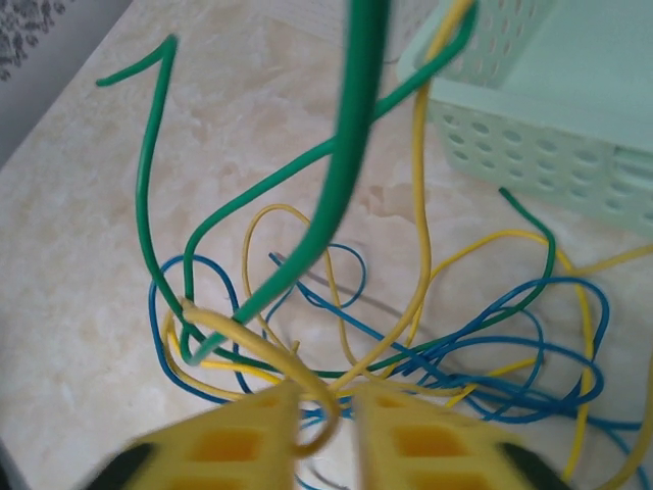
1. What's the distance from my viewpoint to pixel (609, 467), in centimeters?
Depth: 15.6 cm.
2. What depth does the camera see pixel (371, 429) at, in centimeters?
Maybe 6.8 cm.
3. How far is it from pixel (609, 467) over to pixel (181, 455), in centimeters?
My estimate is 17.2 cm.
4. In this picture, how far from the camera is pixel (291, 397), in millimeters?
Maybe 81 mm.
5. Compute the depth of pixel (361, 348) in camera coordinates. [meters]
It's 0.216 m away.
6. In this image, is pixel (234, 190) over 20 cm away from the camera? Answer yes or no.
Yes
